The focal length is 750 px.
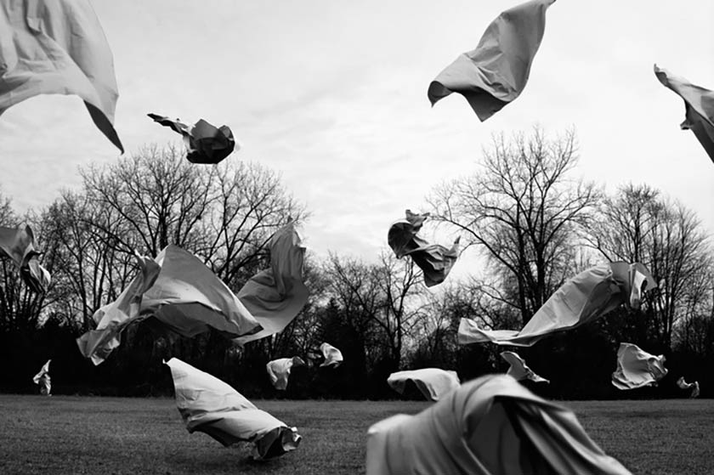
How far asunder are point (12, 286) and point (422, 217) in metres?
38.3

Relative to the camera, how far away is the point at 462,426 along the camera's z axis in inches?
85.6

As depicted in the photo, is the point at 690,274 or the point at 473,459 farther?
the point at 690,274

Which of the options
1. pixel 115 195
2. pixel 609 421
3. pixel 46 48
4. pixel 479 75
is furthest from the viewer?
pixel 115 195

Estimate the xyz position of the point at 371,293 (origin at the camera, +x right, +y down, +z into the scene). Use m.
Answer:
(0.93, 3.73, 49.97)

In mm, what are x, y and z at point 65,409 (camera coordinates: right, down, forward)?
(-7430, 4382, 19172)

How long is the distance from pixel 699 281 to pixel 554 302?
42020 mm

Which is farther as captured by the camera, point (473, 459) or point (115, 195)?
point (115, 195)

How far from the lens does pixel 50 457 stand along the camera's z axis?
863 cm

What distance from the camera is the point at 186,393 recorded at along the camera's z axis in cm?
798

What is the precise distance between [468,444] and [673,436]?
10.6m

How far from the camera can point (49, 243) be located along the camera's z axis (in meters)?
43.2

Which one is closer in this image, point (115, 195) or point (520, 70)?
point (520, 70)

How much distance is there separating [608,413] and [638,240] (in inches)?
1126

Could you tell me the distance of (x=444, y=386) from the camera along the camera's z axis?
8.02 m

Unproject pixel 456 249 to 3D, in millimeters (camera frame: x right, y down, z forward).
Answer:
(1416, 169, 10648)

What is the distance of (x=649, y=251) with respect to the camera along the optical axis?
44875mm

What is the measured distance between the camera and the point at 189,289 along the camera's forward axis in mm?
7887

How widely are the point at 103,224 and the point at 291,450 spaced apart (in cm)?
3473

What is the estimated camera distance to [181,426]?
530 inches

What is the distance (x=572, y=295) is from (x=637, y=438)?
3567mm

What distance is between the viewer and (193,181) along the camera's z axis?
40.7 metres

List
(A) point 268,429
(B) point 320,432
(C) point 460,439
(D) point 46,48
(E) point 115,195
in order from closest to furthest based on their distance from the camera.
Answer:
(C) point 460,439
(D) point 46,48
(A) point 268,429
(B) point 320,432
(E) point 115,195
